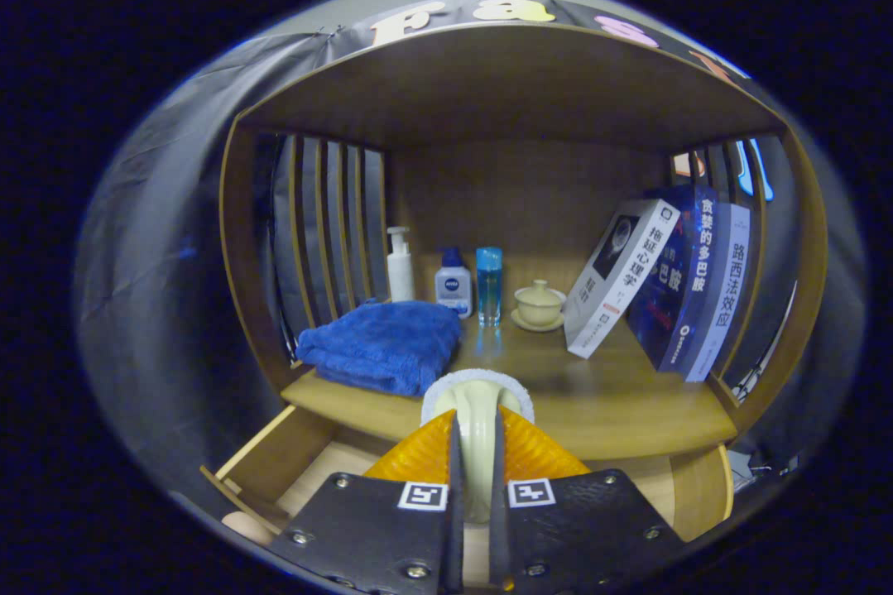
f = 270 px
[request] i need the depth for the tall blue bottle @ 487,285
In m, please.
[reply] 0.406 metres
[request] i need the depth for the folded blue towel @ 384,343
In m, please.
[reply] 0.273 metres
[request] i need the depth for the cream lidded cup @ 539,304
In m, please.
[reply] 0.377 metres
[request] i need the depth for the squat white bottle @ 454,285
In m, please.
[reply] 0.435 metres
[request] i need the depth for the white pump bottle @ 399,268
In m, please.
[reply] 0.432 metres
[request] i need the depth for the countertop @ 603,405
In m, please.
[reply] 0.249 metres
